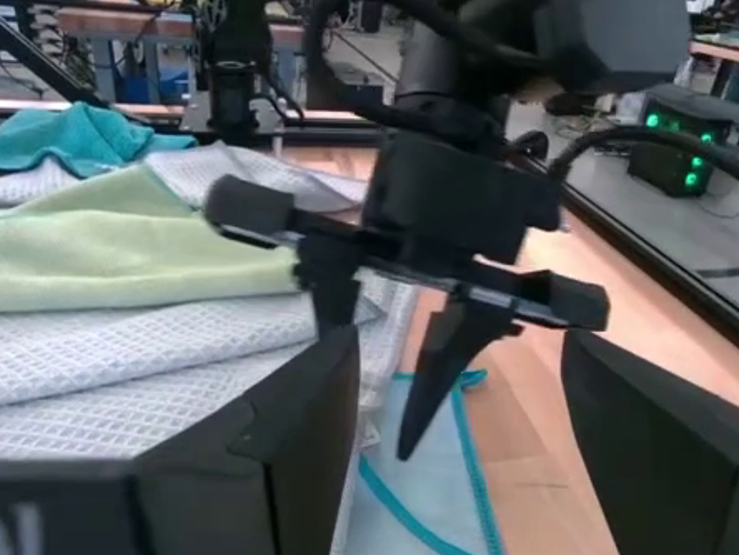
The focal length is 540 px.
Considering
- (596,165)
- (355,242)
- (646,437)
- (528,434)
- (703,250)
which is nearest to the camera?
(646,437)

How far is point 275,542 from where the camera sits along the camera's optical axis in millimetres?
75

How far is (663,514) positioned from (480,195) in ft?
0.48

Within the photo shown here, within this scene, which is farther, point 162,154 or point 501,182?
point 162,154

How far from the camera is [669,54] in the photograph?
18.4 centimetres

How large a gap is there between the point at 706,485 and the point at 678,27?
0.18 metres

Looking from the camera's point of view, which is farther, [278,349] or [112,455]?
[278,349]

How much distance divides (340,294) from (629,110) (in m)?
4.39

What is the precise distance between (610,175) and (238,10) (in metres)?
3.33

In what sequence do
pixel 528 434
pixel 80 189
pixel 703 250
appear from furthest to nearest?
pixel 703 250 → pixel 80 189 → pixel 528 434

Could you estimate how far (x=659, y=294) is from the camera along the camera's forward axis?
43.4cm

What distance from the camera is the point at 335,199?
0.53 m

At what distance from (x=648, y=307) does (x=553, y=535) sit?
0.802 feet

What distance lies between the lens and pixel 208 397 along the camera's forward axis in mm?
303

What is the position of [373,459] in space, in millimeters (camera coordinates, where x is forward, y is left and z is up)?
(273, -3, -91)

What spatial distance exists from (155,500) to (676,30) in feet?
0.71

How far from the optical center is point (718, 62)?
326.6 centimetres

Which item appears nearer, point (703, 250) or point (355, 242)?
point (355, 242)

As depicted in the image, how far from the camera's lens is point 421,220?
0.21 meters

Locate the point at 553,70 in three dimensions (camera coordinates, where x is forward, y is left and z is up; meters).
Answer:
(0.192, -0.068, 0.076)

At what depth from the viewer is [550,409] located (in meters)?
0.31

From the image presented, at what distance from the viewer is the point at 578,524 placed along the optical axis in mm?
246

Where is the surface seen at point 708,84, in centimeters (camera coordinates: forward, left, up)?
(336.8, -223.8, 127.5)
